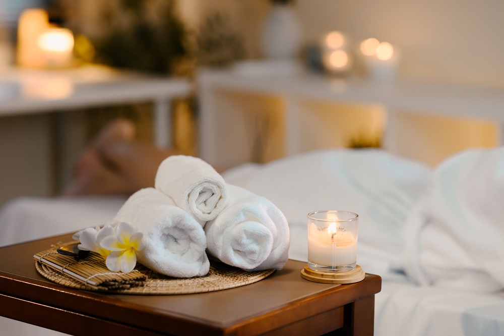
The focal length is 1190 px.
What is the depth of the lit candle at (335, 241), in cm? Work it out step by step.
Opposite edges: (332, 210), (332, 272)
Physical size: about 9.2 cm
Apparent size = 272 - 210 = 62 px
Distance = focal length * physical size / apparent size = 1190 * 9.2 / 62 = 176.6 cm
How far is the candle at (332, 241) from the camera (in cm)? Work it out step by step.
Opposite edges: (332, 210), (332, 272)
Physical size: about 9.2 cm
Apparent size = 272 - 210 = 62 px
Distance = focal length * physical size / apparent size = 1190 * 9.2 / 62 = 176.6 cm
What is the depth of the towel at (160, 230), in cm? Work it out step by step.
Opposite edges: (124, 203), (207, 272)
Physical size: about 16.3 cm
Apparent size = sqrt((207 - 124)^2 + (272 - 203)^2) = 108 px
Distance = focal length * physical size / apparent size = 1190 * 16.3 / 108 = 179.6 cm
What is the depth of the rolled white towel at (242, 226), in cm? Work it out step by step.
Opposite edges: (245, 189), (246, 270)
Physical size: about 12.4 cm
Apparent size = sqrt((246 - 245)^2 + (270 - 189)^2) = 81 px
Distance = focal length * physical size / apparent size = 1190 * 12.4 / 81 = 182.2 cm
